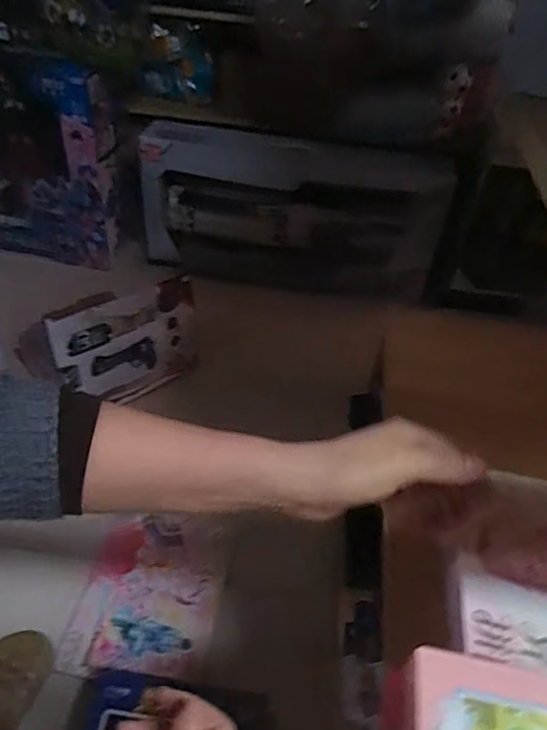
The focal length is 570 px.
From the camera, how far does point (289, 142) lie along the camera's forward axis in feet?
4.325

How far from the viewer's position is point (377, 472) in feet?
1.103

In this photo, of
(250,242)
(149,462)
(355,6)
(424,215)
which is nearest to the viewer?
(149,462)

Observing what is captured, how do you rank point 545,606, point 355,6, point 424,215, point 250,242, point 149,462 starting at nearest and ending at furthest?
point 149,462 → point 545,606 → point 355,6 → point 424,215 → point 250,242

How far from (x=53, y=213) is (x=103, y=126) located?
301mm

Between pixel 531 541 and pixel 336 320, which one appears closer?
pixel 531 541

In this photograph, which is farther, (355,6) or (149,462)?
(355,6)

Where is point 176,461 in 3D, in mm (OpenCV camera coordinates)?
(-57, 57, 336)

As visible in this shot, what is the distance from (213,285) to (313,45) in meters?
0.645

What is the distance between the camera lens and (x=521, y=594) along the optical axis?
38.5 centimetres

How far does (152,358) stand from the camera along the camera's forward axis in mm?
1185

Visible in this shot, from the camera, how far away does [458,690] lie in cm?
27.0

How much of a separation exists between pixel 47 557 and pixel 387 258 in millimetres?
1036

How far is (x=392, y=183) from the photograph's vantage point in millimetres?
1313

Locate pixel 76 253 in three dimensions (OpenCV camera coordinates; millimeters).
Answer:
(-532, -300, 1555)

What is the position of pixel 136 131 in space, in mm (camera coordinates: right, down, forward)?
(-322, -549, 1365)

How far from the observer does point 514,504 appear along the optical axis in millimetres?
436

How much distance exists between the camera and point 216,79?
1.387 meters

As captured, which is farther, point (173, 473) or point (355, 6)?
point (355, 6)

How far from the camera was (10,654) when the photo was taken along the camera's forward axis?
2.565 ft

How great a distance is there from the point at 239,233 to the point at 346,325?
0.371 meters

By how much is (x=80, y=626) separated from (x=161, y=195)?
1025 mm

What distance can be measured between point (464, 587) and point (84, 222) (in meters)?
1.363
